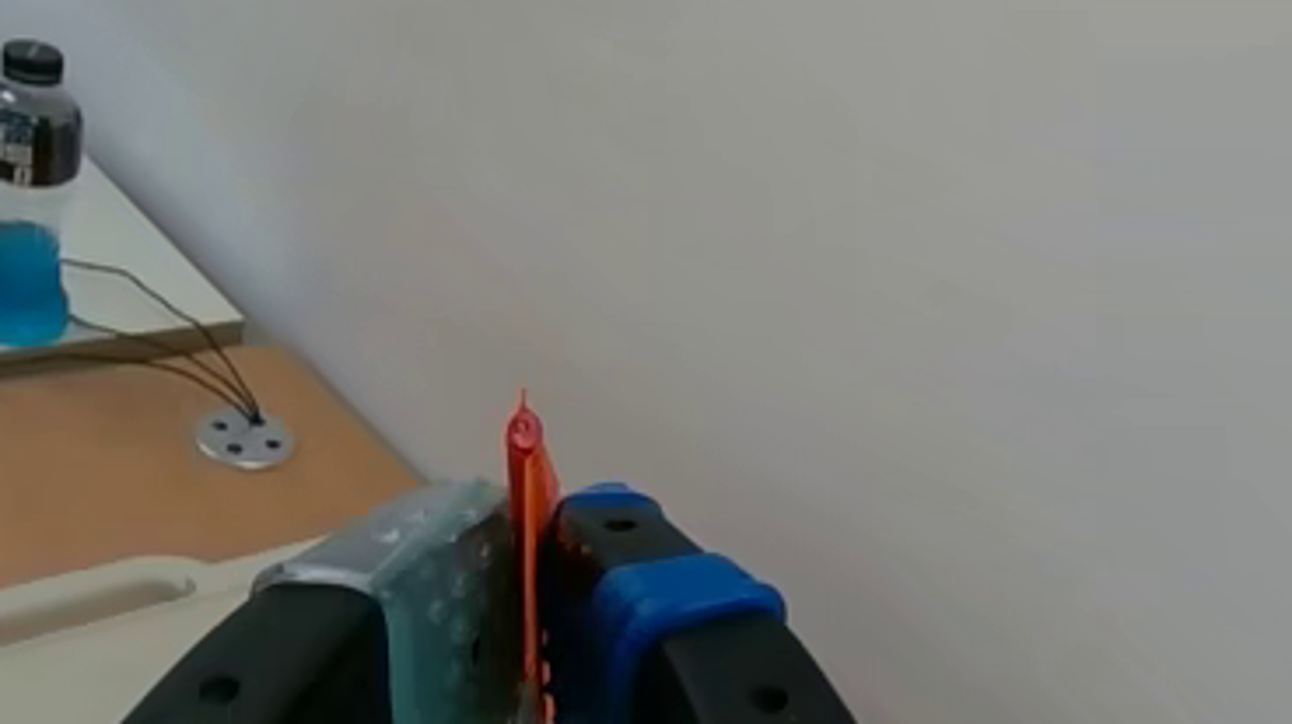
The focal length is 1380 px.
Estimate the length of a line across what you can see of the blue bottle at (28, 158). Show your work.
True size: about 22.7 cm
Opposite edges: (25, 344), (31, 44)
Size in the image = sqrt((31 - 25)^2 + (344 - 44)^2) = 300 px
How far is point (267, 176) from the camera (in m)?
1.125
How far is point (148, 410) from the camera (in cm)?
103.5
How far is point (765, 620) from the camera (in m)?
0.103
